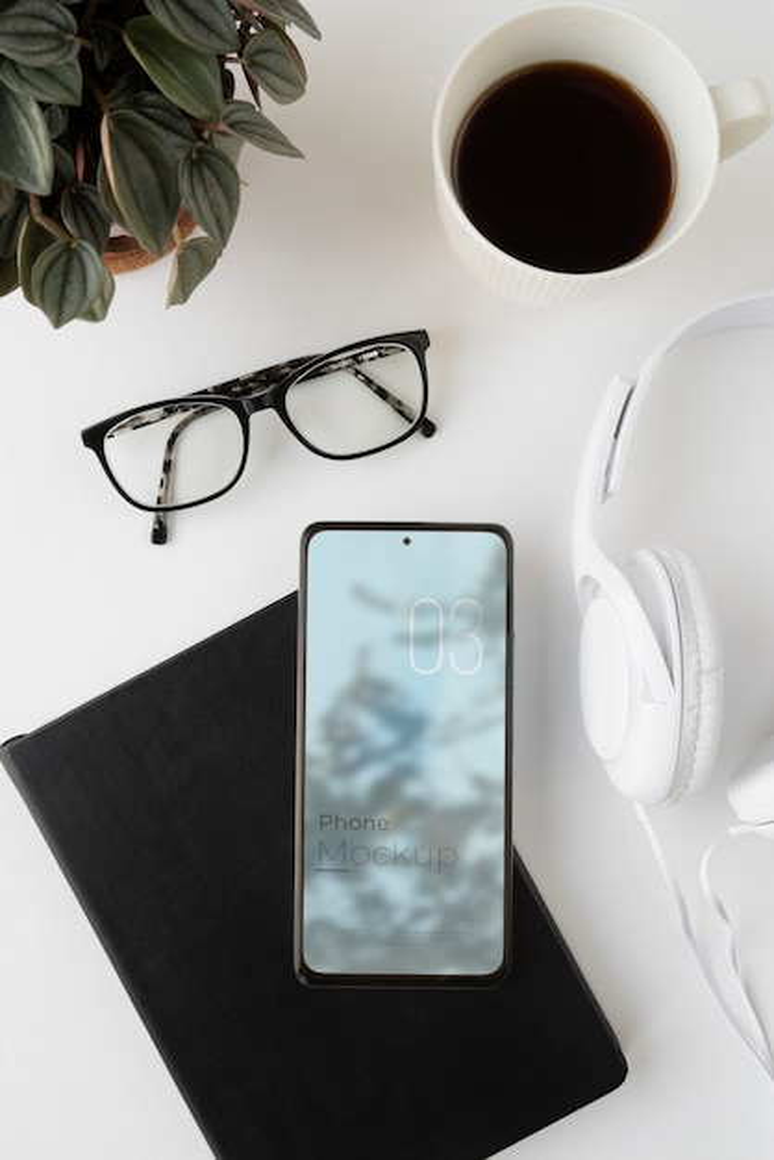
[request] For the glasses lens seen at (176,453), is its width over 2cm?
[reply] Yes.
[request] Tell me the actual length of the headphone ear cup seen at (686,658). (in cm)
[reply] 7.9cm.
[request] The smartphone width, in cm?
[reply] 7.5cm.
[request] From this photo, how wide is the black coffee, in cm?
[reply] 7.0cm.
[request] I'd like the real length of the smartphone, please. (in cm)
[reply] 16.2cm.
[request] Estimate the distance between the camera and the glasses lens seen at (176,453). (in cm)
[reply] 63.6cm.
